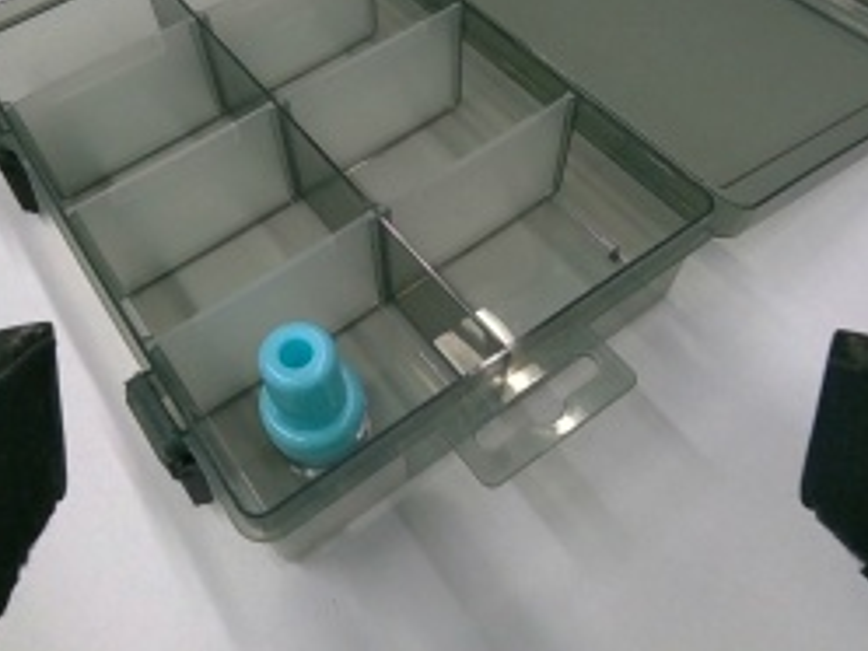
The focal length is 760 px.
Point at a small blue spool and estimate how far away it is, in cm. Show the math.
Position in the image: (313, 400)
Edges: (260, 395), (362, 395)
Apparent size = 362 - 260 = 102 px
Real size ≈ 2.4 cm
Depth = focal length × real size / apparent size = 760 × 2.4 / 102 = 17.9 cm
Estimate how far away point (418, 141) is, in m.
0.25
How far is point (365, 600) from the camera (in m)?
0.18
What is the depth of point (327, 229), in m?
0.23
